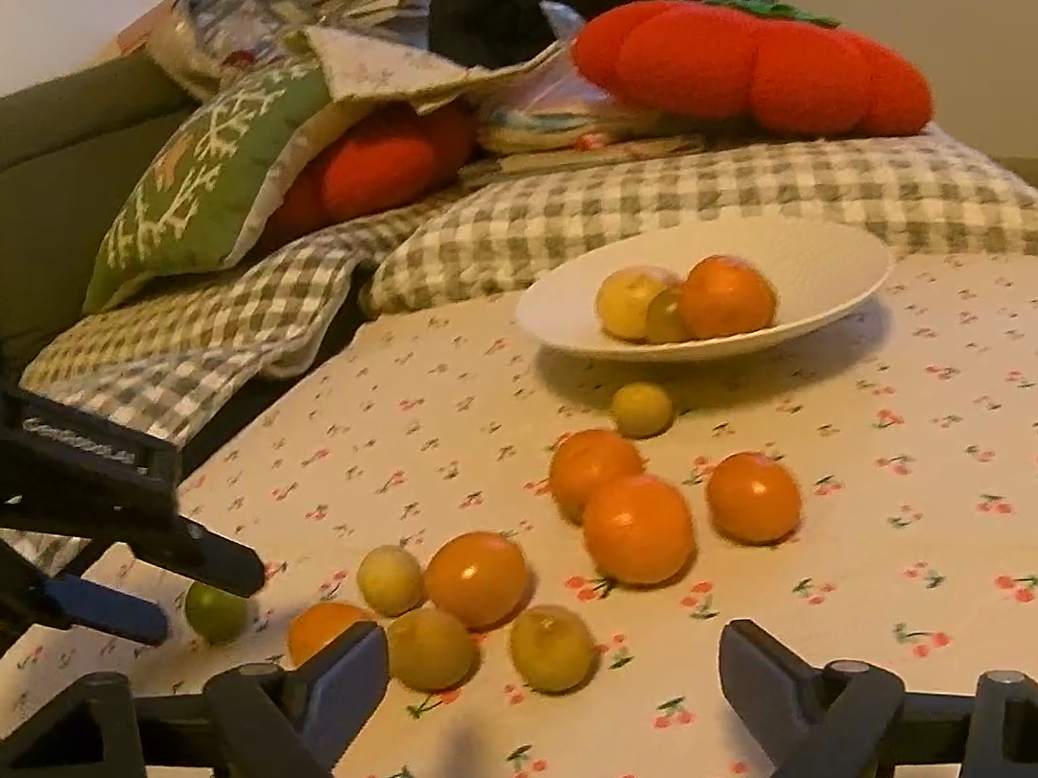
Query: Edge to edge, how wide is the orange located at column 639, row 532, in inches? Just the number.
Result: 1.4
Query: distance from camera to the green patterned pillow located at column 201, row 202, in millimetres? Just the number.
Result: 585
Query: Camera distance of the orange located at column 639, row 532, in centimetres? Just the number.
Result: 23.1
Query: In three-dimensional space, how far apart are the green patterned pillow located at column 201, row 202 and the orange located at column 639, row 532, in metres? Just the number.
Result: 0.572
